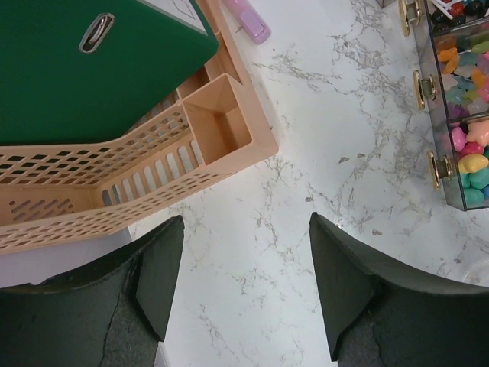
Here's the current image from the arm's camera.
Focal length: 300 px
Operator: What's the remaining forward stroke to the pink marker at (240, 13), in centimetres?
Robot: about 34 cm
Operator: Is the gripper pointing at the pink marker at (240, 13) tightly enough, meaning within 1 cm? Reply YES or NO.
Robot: NO
